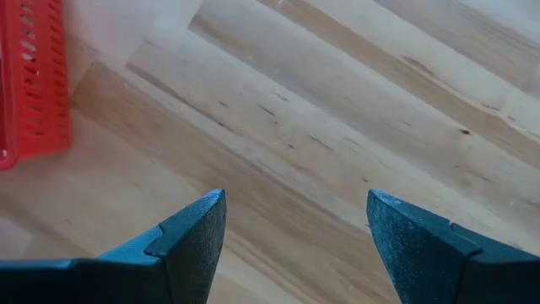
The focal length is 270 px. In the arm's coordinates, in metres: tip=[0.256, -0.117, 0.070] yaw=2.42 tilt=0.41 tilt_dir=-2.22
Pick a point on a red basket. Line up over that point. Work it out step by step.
Red basket: at (35, 102)
Where the gripper would land: (293, 185)
Offset right in the image ≈ -0.145 m
Offset up in the image ≈ 0.048 m
Image right, in the arm's axes = (cos(yaw), sin(yaw)) = (cos(2.42), sin(2.42)) = (-0.751, 0.661)
Image up, in the arm's axes = (-sin(yaw), cos(yaw)) = (-0.661, -0.751)
Move = offset right × image right + offset up × image up = -0.145 × (-0.751, 0.661) + 0.048 × (-0.661, -0.751) = (0.077, -0.132) m
New position = tip + move = (0.256, -0.117) + (0.077, -0.132) = (0.333, -0.249) m
Distance to move = √(0.077² + (-0.132)²) = 0.153 m
Lined up before moving (within 0.02 m)? 0.153 ≥ 0.02, so no
